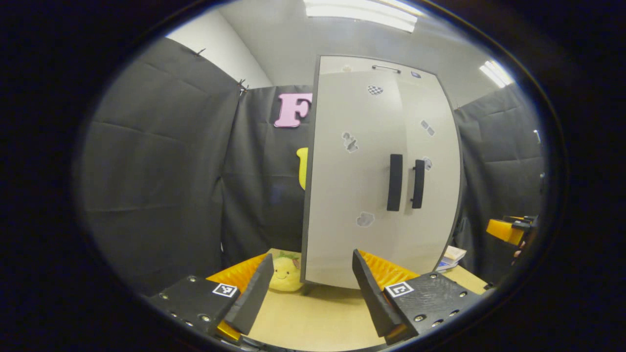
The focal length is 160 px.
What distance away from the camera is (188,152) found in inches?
25.63

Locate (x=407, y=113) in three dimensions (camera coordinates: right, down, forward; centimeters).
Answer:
(27.8, -21.3, 36.3)

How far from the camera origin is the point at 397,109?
371 mm

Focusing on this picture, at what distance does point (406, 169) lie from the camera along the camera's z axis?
36.0cm

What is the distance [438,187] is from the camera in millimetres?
342

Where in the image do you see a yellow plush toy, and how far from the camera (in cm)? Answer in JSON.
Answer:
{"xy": [286, 273], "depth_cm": 54.0}

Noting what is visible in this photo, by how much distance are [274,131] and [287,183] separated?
0.416 meters

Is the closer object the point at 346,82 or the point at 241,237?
the point at 346,82

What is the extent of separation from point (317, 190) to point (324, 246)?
19.3 cm

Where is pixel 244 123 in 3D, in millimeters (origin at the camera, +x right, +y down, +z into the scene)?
(-500, -451, 1011)

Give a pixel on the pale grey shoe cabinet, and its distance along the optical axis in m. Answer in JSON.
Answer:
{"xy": [352, 195], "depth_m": 0.403}

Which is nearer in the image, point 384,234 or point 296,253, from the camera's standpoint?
point 384,234

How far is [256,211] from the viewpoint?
96.6 cm

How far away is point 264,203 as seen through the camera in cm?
98.4

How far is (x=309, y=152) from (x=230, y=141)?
0.813 m

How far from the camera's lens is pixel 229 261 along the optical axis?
2.933ft

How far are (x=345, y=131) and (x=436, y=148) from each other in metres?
0.286

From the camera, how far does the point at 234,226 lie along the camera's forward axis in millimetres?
917

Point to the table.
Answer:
(313,323)

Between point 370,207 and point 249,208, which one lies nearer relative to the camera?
point 370,207
